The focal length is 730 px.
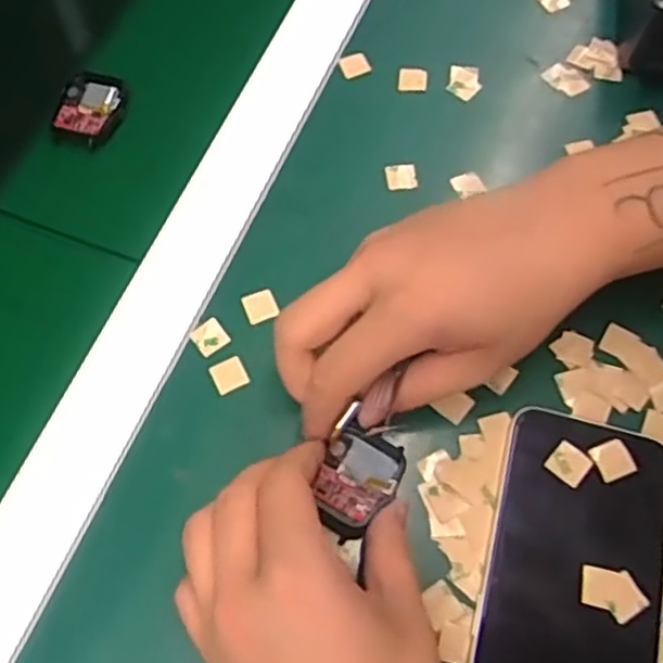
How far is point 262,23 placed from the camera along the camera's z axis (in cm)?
96.0

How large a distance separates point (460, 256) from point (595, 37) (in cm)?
22.8

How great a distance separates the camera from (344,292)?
295 millimetres

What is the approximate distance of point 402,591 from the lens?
0.279 m

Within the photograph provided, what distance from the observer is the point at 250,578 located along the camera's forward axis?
247 mm

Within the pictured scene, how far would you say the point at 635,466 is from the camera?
33.1cm

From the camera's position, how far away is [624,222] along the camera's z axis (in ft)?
1.004

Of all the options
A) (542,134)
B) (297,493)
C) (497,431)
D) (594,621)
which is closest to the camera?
(297,493)

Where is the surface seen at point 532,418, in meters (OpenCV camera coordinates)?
(0.089, 0.039, 0.337)

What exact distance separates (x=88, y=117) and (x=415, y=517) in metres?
0.279

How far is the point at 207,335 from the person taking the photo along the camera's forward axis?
0.356 metres

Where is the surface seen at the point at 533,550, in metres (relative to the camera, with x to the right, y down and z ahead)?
(0.085, 0.092, 0.317)

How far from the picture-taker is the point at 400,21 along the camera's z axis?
43.7cm

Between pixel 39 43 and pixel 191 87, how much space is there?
0.667ft

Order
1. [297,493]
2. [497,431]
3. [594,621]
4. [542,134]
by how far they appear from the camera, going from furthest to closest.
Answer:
[542,134], [497,431], [594,621], [297,493]

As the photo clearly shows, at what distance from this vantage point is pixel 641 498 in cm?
32.7

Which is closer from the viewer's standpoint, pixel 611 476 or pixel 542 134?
pixel 611 476

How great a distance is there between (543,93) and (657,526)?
0.789 feet

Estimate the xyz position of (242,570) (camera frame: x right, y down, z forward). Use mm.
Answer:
(-31, 81, 250)

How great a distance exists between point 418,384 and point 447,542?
0.069 m

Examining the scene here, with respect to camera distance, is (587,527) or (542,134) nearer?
(587,527)

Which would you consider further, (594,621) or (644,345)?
(644,345)
